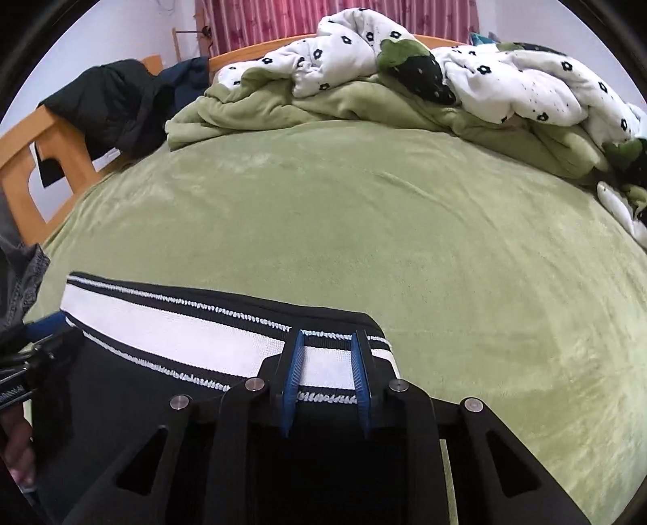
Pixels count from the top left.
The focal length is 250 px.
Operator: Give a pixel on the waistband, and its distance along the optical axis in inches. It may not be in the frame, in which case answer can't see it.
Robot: x=162, y=323, 4.7 in
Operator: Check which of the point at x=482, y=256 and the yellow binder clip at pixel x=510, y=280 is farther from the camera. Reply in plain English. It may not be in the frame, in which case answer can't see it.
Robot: can't see it
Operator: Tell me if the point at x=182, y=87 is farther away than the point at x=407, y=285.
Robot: Yep
